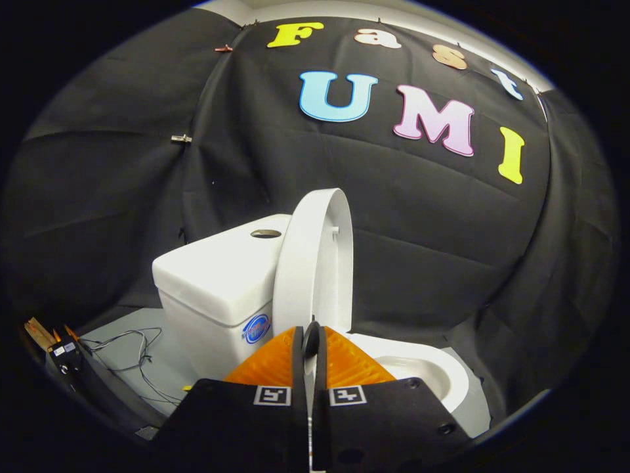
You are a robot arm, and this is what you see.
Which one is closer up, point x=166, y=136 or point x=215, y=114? point x=166, y=136
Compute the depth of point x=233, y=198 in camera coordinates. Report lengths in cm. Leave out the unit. 84.5
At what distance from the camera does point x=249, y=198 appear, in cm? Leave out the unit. 83.7
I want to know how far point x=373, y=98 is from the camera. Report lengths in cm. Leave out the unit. 65.3
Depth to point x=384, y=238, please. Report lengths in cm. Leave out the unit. 78.9
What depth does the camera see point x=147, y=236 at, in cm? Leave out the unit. 73.4
